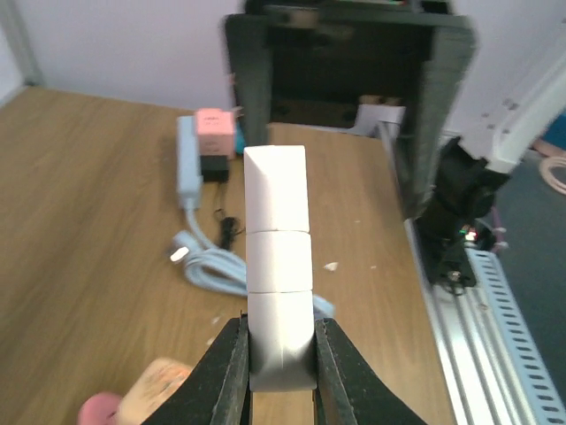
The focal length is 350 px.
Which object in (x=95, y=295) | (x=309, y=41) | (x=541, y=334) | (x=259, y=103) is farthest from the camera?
(x=541, y=334)

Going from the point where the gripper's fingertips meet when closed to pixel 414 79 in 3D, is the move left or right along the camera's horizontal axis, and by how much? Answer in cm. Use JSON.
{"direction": "right", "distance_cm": 6.4}

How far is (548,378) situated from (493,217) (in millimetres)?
261

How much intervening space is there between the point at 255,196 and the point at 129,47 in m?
0.702

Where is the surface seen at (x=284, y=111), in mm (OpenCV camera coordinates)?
(1, -60, 198)

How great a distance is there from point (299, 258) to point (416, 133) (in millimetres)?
99

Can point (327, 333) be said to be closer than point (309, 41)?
Yes

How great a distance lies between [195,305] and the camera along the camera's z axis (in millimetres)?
398

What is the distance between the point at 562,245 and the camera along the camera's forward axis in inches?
21.88

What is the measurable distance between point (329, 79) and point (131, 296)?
332 millimetres

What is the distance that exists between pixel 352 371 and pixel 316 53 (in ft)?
0.500

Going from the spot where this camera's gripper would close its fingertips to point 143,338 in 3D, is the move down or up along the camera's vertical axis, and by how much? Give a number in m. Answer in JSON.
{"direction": "down", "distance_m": 0.095}

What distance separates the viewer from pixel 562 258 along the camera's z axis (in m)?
0.535

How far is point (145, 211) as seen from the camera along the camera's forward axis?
19.08 inches

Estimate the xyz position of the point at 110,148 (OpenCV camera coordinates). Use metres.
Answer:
(-0.282, -0.112, 0.567)

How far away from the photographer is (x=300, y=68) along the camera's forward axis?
0.180 m

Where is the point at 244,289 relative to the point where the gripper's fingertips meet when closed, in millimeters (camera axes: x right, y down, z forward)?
(-44, 51, 309)

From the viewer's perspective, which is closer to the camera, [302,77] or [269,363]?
[269,363]

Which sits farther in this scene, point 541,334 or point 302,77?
point 541,334

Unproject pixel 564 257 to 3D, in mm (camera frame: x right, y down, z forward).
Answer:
(444, 64, 539)

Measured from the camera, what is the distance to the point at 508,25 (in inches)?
23.44

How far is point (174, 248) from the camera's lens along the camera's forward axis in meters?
0.449

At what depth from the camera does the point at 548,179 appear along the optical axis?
672mm

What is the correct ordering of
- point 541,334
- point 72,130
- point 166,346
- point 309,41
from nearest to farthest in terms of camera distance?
point 309,41 < point 166,346 < point 541,334 < point 72,130

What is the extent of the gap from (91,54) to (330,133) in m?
0.487

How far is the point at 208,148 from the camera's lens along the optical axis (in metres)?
0.555

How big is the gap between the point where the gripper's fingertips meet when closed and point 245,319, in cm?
1.4
